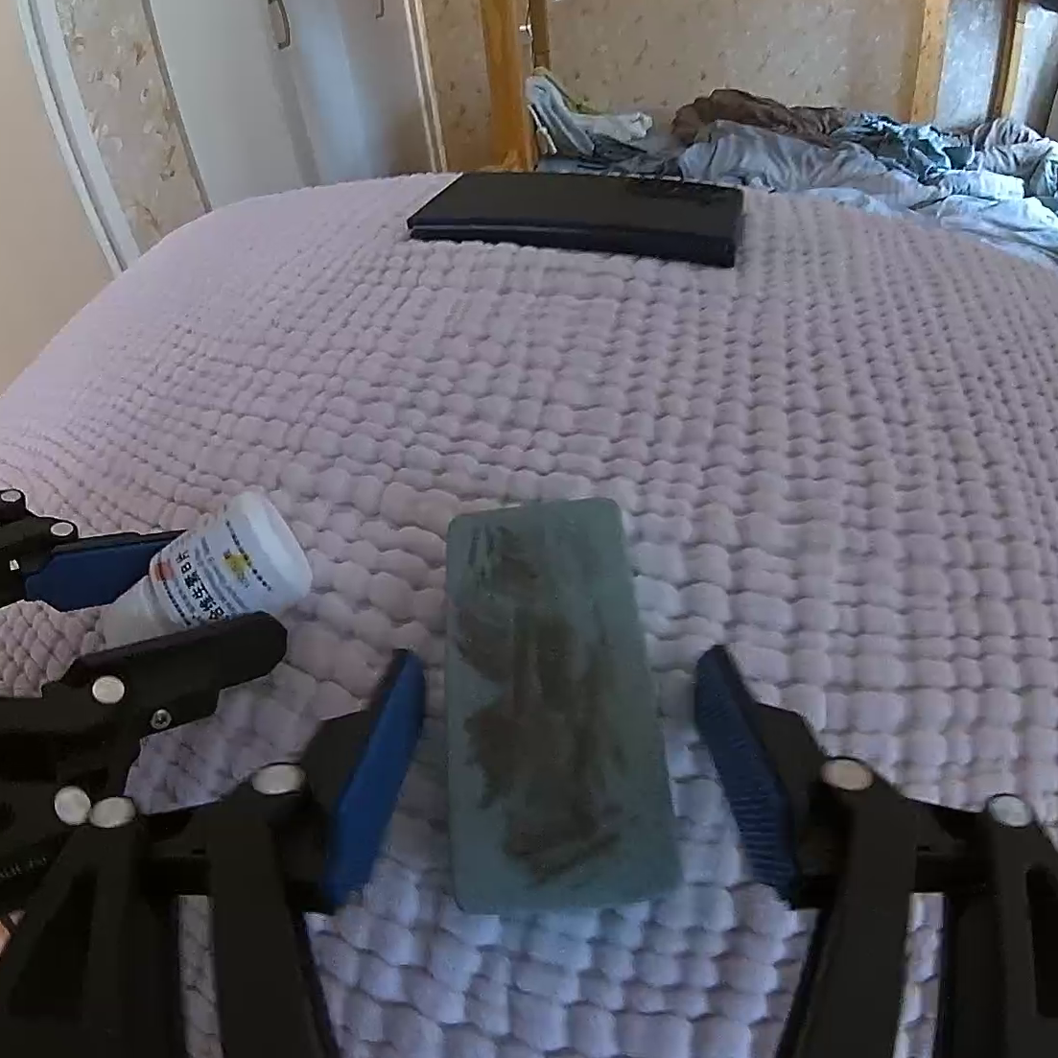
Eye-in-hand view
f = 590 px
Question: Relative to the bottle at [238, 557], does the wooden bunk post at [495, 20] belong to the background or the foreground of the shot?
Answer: the background

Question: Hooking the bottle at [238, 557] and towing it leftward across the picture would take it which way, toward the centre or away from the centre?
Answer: away from the centre

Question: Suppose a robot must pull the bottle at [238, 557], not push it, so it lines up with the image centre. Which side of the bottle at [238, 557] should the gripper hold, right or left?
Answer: right

